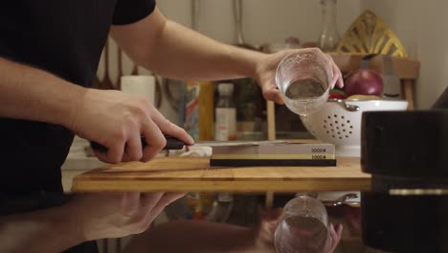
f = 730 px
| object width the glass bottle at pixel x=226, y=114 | 5 centimetres |
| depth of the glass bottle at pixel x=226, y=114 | 191 centimetres |
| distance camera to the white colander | 126 centimetres |
